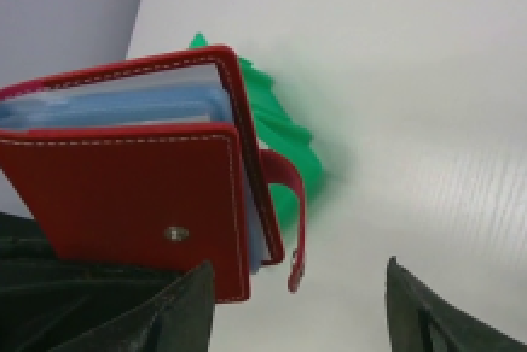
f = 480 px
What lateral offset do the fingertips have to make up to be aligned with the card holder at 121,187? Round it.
Left: 6 centimeters.

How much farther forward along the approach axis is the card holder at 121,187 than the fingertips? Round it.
Approx. 2 centimeters.

